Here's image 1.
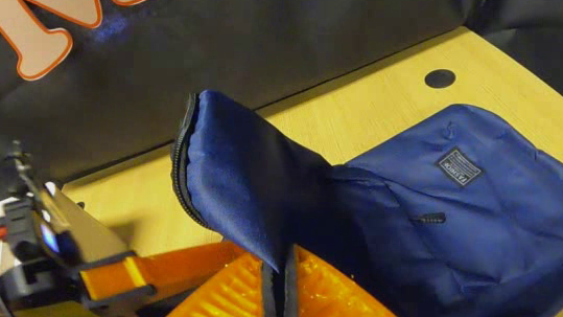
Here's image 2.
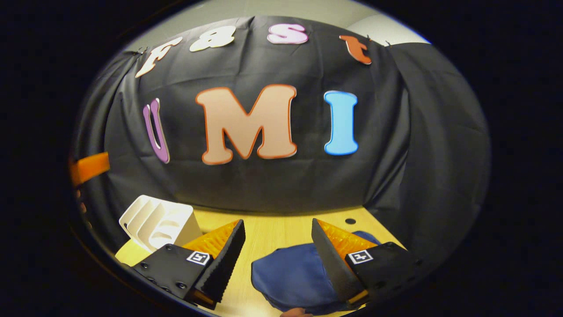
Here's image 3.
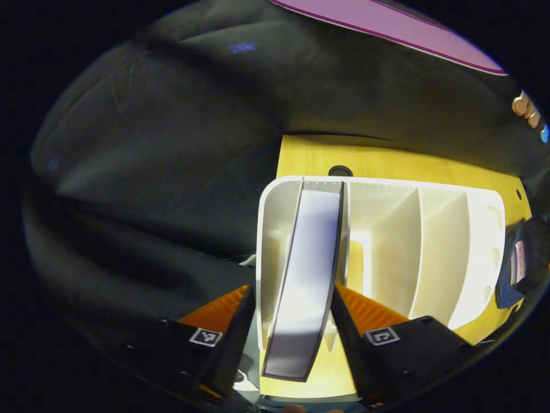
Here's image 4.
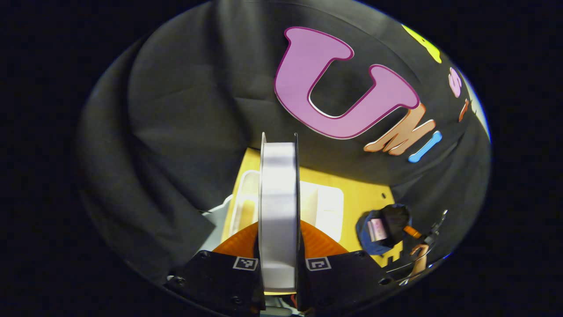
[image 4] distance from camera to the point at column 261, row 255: 7.7 cm
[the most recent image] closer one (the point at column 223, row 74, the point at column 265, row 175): the point at column 265, row 175
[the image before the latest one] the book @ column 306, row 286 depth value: 11.1 cm
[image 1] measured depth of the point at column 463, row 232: 26.5 cm
